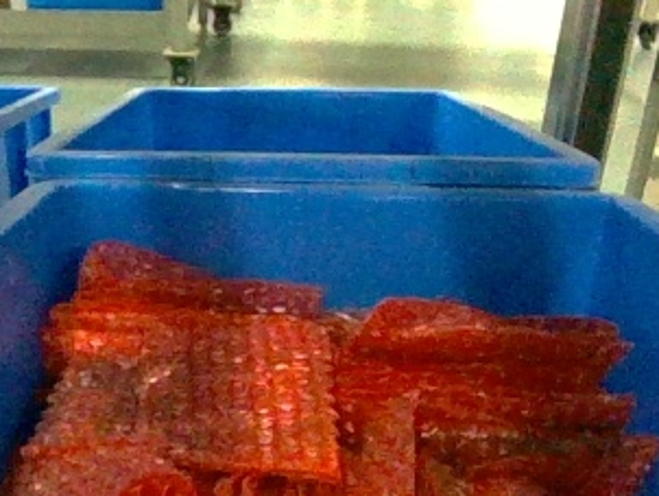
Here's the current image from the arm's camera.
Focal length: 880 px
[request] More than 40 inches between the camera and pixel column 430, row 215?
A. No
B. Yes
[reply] A
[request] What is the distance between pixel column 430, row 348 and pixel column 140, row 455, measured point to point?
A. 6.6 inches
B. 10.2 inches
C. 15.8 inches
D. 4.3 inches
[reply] A
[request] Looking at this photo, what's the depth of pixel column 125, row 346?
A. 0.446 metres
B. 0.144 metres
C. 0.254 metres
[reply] A
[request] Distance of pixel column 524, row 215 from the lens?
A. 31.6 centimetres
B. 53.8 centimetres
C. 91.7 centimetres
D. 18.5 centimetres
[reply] B
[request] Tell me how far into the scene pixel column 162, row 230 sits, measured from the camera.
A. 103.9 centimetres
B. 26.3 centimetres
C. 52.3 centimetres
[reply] C
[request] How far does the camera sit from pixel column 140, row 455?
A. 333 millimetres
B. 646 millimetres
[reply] A
